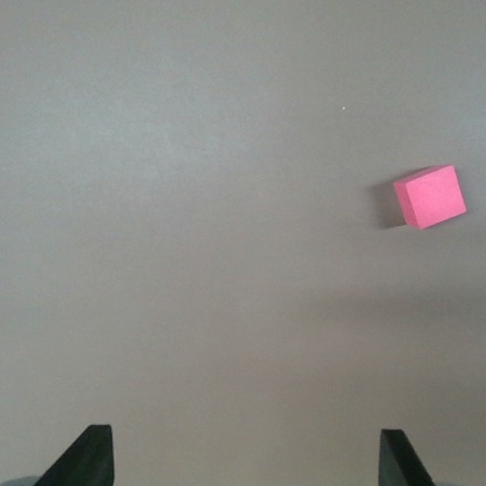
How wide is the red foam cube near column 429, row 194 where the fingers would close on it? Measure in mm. 71 millimeters or so.
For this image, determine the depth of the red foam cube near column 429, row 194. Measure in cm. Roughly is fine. Close to 54 centimeters.
